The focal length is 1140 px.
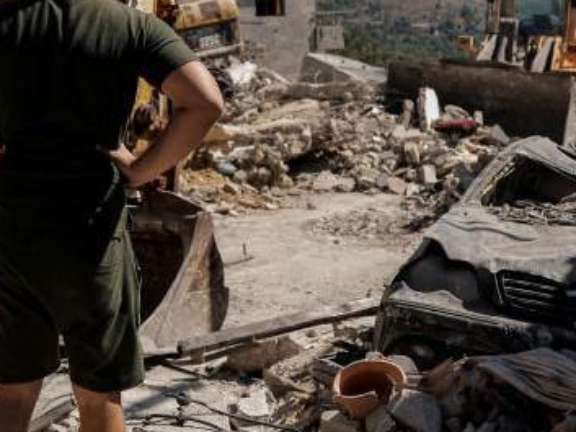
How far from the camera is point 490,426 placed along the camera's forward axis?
15.9 ft

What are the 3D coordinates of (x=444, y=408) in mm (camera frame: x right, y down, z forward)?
(665, 823, 4969)

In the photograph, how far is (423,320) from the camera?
5.53 m

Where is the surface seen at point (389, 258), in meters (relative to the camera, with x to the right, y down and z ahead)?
(0.93, 0.39, 10.70)

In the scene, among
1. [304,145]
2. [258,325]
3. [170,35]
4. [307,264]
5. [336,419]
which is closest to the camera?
[170,35]

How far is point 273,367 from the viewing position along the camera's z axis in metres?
6.29

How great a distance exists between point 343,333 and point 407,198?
689cm

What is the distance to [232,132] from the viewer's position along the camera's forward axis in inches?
600

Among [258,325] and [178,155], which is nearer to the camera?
[178,155]

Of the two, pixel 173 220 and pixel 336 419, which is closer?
pixel 336 419

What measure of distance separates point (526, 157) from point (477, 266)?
6.29 feet

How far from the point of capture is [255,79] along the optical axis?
20.8m

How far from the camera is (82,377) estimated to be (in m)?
3.17

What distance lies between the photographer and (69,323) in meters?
3.15

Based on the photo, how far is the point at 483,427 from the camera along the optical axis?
4850mm

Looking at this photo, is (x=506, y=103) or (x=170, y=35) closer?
(x=170, y=35)

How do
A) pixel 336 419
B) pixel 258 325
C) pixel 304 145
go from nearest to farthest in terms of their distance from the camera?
pixel 336 419 → pixel 258 325 → pixel 304 145

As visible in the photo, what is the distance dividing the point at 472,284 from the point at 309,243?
5814 mm

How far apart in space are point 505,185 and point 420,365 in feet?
6.73

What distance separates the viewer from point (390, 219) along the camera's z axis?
497 inches

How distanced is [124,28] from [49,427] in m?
2.38

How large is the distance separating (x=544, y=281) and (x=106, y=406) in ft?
9.65

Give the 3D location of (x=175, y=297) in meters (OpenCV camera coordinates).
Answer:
(-0.66, 0.48, 6.70)
